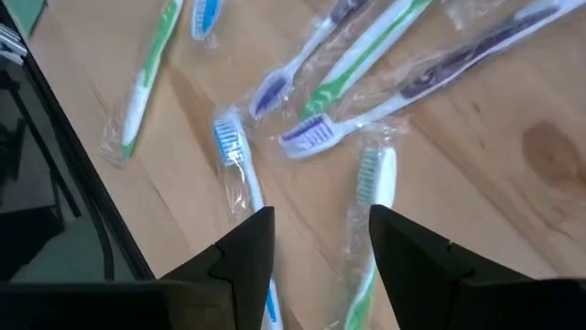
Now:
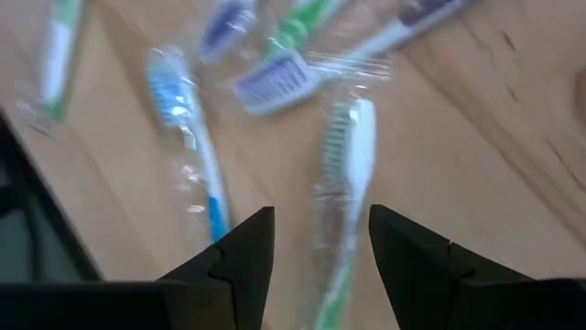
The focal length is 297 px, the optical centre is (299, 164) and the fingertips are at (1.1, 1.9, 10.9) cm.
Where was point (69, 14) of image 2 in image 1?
[149, 81]
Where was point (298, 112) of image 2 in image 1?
[326, 157]
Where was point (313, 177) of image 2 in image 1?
[345, 204]
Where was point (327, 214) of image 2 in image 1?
[358, 231]
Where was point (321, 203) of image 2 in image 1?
[353, 223]
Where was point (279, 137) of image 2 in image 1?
[312, 176]
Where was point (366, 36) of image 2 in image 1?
[377, 105]
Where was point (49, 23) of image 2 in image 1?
[131, 86]
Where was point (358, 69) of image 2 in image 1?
[375, 126]
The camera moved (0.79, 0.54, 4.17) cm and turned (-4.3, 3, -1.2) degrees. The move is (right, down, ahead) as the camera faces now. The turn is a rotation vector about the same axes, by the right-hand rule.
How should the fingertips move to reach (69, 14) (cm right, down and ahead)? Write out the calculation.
In image 1: (149, 81)
Lens distortion: small
Without the rotation = (149, 81) rotated by (4.3, -3, 1.2) degrees = (127, 50)
Parallax in x = 127 - 69 = 58 px
Pixels from centre = 127 - 299 = -172 px
Depth = (focal length * move right - pixels from centre * move ahead) / parallax = (297 * 0.79 - (-172) * 4.17) / 58 = (234.63 - (-717.24)) / 58 = 951.87 / 58 = 16.4 cm
Right of the camera ~ -12.9 cm
Down from the camera ~ -8.4 cm
Offset = (right, down, depth) - fingertips = (-12.9, -8.4, 16.4) - (1.1, 1.9, 10.9) = (-14.0, -10.3, 5.5) cm
Is that point where the fingertips would close? no
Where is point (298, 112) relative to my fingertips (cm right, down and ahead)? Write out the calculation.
In image 1: (326, 157)
Lens distortion: small
Without the rotation = (326, 157) rotated by (4.3, -3, 1.2) degrees = (311, 135)
Parallax in y = 135 - 112 = 23 px
Pixels from centre = 135 - 164 = -29 px
Depth = (focal length * move down - pixels from centre * move ahead) / parallax = (297 * 0.54 - (-29) * 4.17) / 23 = (160.38 - (-120.93)) / 23 = 281.31 / 23 = 12.2 cm
Right of the camera = (x - centre x) * depth / focal length = (298 - 299) * 12.2 / 297 = 0.0 cm
Down from the camera = (y - centre y) * depth / focal length = (112 - 164) * 12.2 / 297 = -2.1 cm
Offset = (right, down, depth) - fingertips = (0.0, -2.1, 12.2) - (1.1, 1.9, 10.9) = (-1.1, -4.0, 1.3) cm
Is that point where the fingertips would close? no
